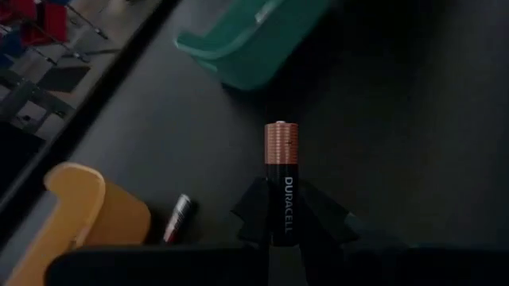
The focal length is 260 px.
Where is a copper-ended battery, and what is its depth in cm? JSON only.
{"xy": [281, 131], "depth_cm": 9.9}
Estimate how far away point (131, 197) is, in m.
0.218
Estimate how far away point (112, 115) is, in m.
0.376
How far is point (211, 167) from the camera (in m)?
0.231
